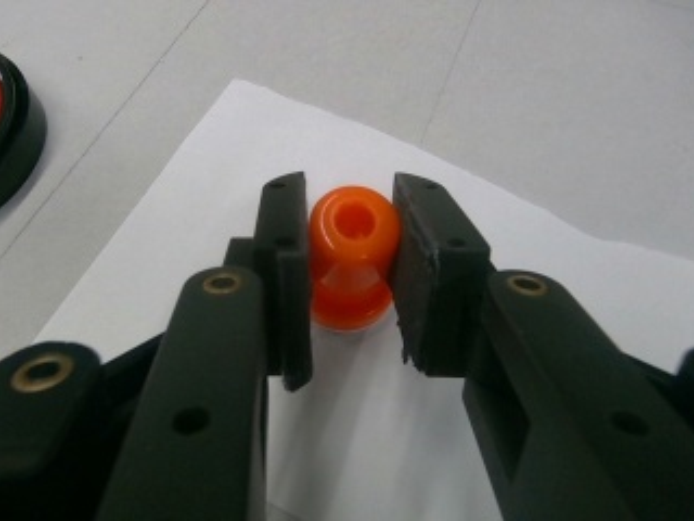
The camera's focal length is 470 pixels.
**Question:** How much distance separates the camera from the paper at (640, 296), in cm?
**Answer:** roughly 12.4 cm

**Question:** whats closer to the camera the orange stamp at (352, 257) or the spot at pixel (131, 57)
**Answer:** the orange stamp at (352, 257)

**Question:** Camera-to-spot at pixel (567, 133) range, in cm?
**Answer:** roughly 14.8 cm

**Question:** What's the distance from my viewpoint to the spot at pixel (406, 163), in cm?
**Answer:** roughly 13.9 cm

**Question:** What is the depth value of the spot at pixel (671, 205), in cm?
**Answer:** roughly 13.8 cm

